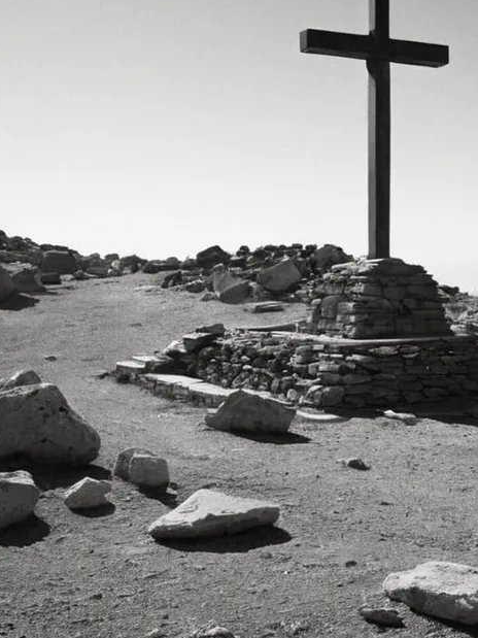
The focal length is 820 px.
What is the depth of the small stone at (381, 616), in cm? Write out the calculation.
Endpoints: (361, 617), (402, 618)
Real size ≈ 20.7 cm
Size in the image = √((402 − 361)² + (618 − 617)²) = 41 px
Depth = focal length × real size / size in the image = 820 × 20.7 / 41 = 414.0 cm
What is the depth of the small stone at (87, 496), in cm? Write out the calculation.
Endpoints: (63, 493), (110, 493)
Real size ≈ 33.1 cm
Size in the image = 110 − 63 = 47 px
Depth = focal length × real size / size in the image = 820 × 33.1 / 47 = 577.5 cm
